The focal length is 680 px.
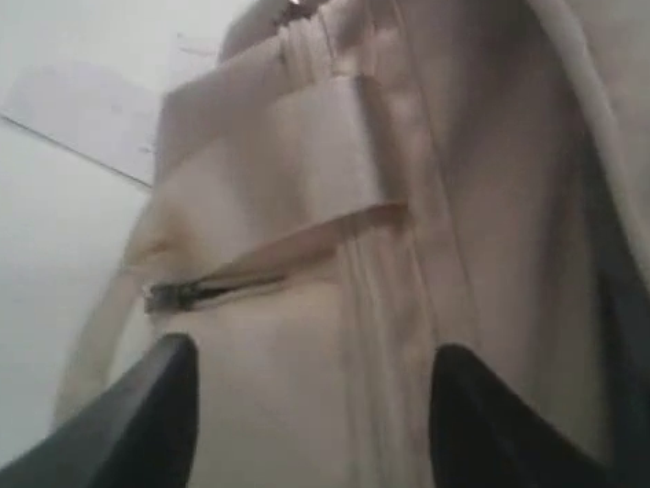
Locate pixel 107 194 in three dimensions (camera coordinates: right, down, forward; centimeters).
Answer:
(-11.0, -2.5, 34.1)

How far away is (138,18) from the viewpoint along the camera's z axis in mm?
375

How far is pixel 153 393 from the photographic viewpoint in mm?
94

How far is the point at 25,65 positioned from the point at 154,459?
0.322 meters

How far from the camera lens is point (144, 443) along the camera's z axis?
0.288ft

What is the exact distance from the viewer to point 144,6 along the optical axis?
0.378 meters

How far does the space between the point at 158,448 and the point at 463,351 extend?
5.2 cm

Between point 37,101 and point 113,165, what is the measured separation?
0.179 ft

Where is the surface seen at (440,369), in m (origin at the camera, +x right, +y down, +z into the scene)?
(0.019, 0.021, 0.114)

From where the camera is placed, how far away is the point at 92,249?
331mm

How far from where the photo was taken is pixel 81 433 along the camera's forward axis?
3.31 inches

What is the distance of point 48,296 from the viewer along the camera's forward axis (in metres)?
0.322

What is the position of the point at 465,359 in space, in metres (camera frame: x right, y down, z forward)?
(0.023, 0.019, 0.111)

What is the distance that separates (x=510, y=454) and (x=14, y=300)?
289mm

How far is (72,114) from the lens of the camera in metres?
0.351

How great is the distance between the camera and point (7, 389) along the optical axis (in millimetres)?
307
